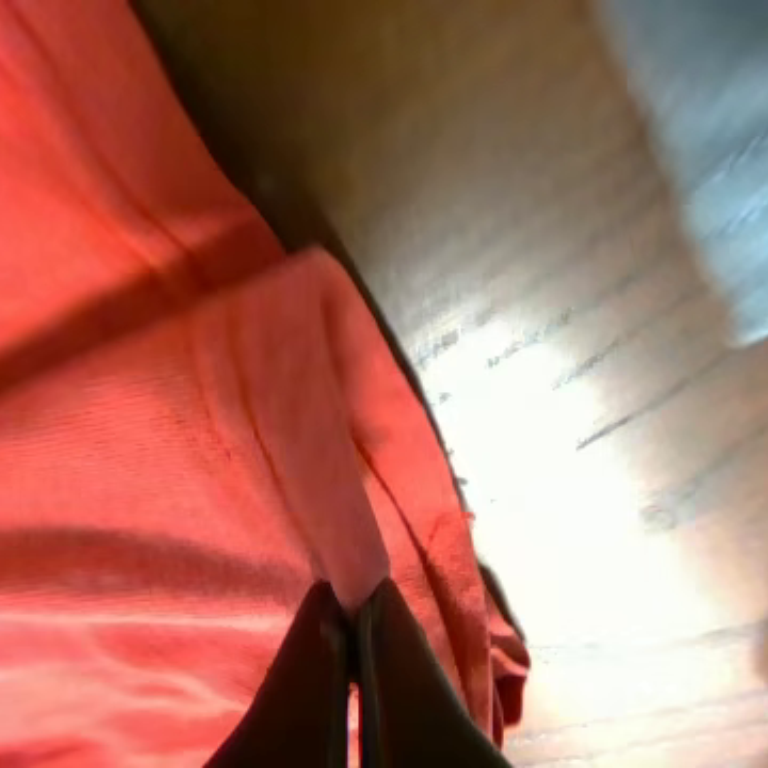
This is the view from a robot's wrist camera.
From the wrist camera, does the coral-red soft cloth T-shirt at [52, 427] show up left or right of the gripper?
left
Along the tool's pointing axis, how far past the tip is the coral-red soft cloth T-shirt? No need to be exact.
31 mm
How much up or down, in end-effector terms, separates the jaws' aim from the coral-red soft cloth T-shirt? No need to be exact.
up 15 mm
